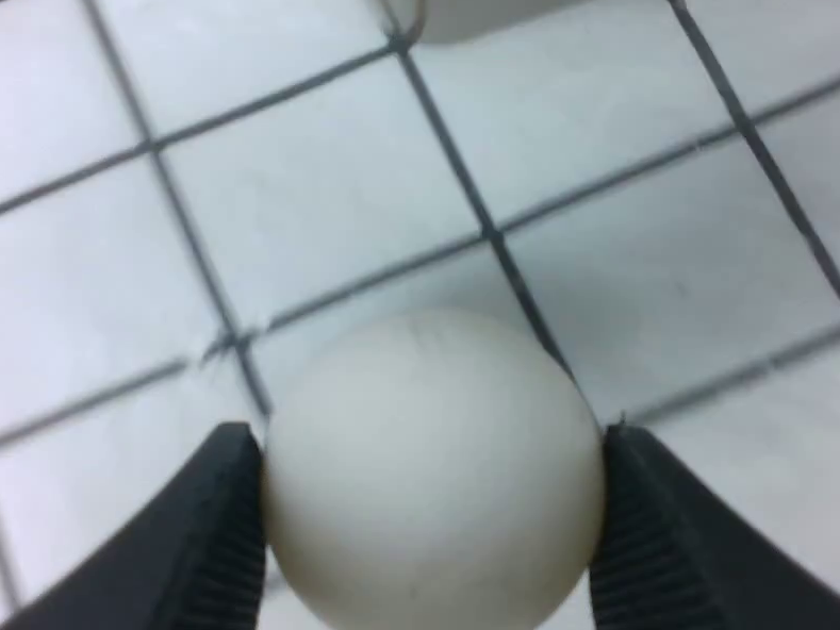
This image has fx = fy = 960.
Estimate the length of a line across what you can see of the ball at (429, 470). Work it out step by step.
Actual size: about 3.5 cm
Opposite edges: (265, 470), (603, 470)
Apparent size = 603 - 265 = 338 px
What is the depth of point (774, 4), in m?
0.157
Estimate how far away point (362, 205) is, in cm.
14.9
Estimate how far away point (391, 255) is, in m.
0.147
